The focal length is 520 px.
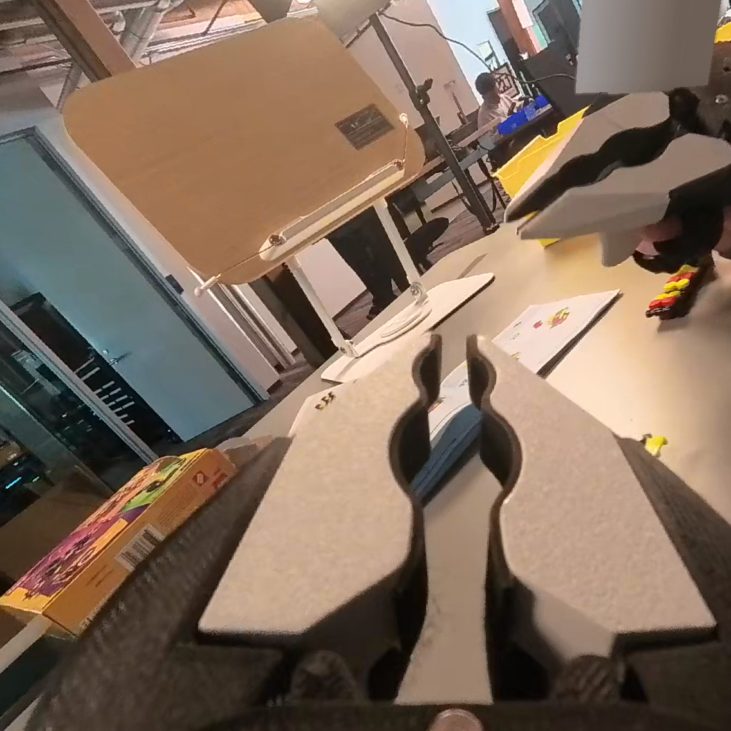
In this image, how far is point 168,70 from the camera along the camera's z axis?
605 millimetres

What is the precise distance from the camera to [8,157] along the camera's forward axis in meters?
4.185

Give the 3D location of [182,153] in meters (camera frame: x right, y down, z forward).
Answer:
(-0.172, -0.210, 0.581)

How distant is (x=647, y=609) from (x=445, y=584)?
0.574 feet

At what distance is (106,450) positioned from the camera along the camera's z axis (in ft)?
14.838

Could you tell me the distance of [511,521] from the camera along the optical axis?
0.075 m

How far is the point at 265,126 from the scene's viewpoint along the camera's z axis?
2.034ft

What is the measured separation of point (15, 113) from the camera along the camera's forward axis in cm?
400.2

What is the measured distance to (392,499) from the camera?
8.2cm

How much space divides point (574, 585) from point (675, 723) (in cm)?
2.0

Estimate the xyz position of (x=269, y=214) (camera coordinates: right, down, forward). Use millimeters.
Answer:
(-90, -155, 586)

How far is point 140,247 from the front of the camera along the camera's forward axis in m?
4.245

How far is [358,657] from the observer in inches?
2.66

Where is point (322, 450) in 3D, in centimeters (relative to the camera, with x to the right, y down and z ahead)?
(-0.6, 1.6, 9.5)
